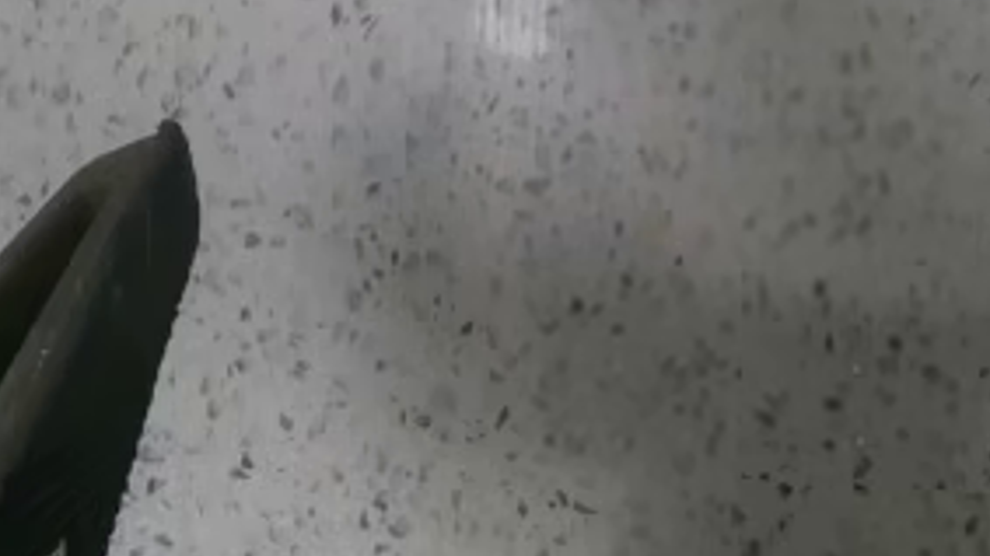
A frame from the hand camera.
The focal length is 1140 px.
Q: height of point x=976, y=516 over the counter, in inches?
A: 0.0 inches
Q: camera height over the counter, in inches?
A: 8.3 inches
